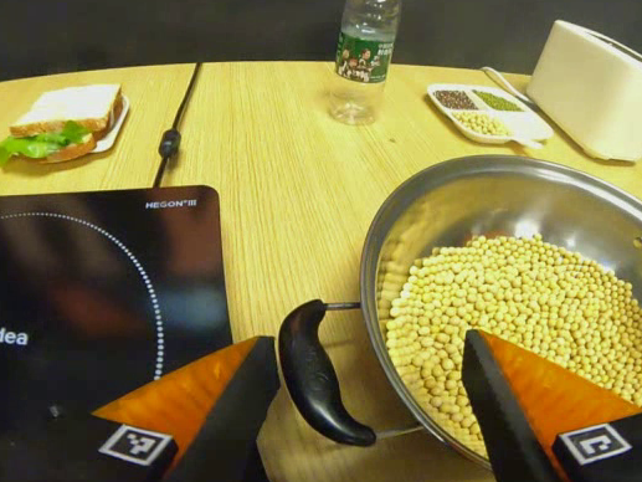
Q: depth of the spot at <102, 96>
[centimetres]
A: 34.8 centimetres.
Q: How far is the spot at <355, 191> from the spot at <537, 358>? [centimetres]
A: My estimate is 22.3 centimetres.
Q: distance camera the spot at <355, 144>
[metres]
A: Estimated at 0.367 metres.
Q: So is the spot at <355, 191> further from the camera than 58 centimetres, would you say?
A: no
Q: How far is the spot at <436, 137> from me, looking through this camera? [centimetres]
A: Roughly 38.9 centimetres from the viewpoint.
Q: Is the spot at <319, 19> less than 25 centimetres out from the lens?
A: no
